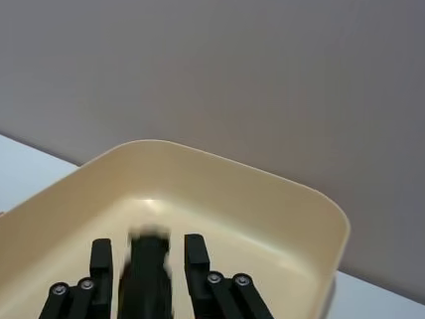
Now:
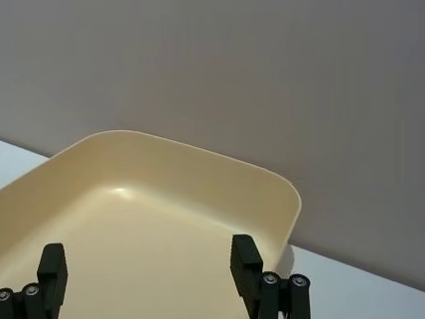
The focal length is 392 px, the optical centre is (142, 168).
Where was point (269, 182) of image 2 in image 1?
[312, 200]
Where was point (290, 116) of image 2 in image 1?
[338, 131]
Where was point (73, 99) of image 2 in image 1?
[105, 107]
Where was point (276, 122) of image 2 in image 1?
[322, 137]
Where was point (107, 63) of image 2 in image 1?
[142, 70]
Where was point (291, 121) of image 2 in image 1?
[339, 136]
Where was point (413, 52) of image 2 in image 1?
out of view
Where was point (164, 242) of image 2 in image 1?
hidden
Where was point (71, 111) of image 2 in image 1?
[102, 119]
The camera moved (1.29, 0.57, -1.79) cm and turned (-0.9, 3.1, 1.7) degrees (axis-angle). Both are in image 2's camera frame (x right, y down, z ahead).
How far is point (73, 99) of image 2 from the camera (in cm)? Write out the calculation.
Same point in image 1: (105, 107)
Lens distortion: small
Without the rotation = (105, 107) rotated by (0.9, -3.1, -1.7) degrees = (81, 102)
Parallax in x = 81 - 73 = 8 px, too small to triangulate
Estimated depth ≈ 49.4 cm
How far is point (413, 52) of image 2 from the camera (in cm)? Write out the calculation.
Same point in image 1: out of view, so can't triangulate
Estimated depth ≈ 29.1 cm
